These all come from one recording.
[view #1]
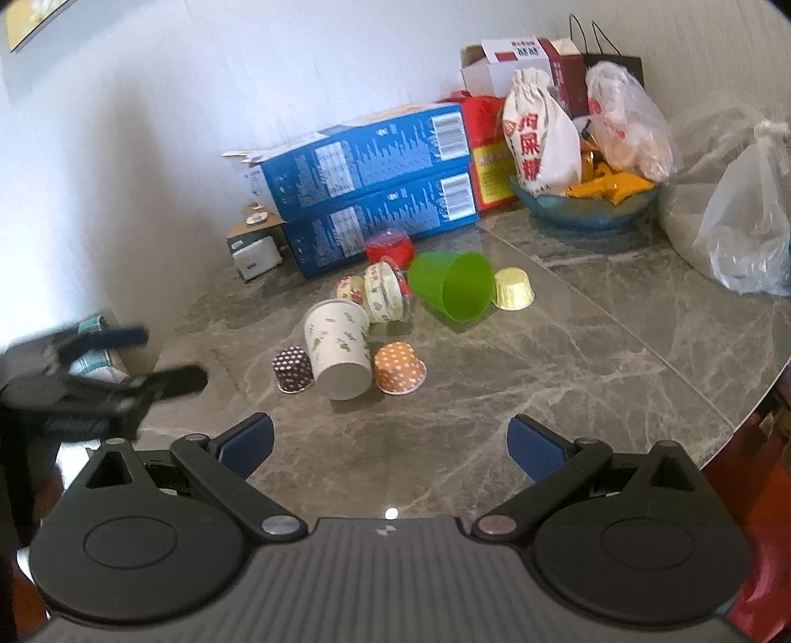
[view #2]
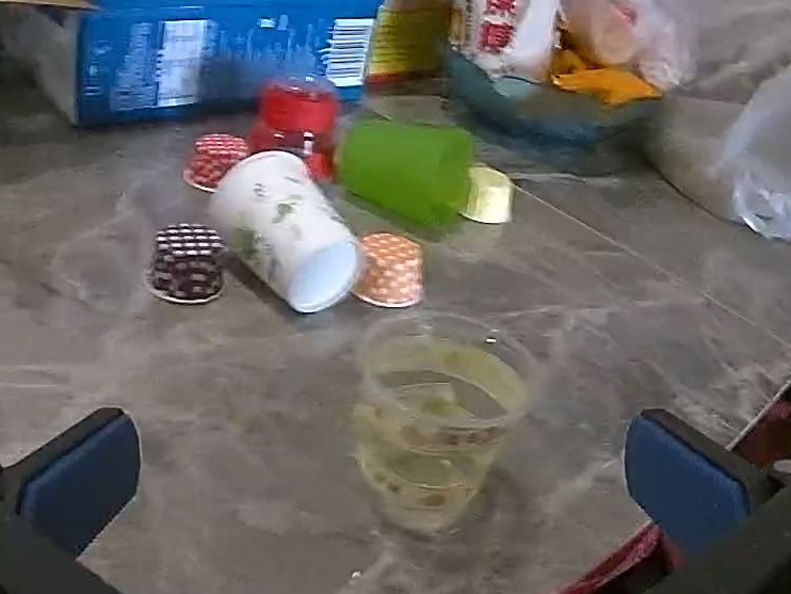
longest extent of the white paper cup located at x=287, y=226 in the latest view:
10.1 cm.
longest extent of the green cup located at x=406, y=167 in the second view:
10.1 cm.
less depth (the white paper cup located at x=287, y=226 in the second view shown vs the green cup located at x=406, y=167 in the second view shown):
The white paper cup.
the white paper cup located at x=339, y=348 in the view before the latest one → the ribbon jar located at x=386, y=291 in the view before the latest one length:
9.6 cm.
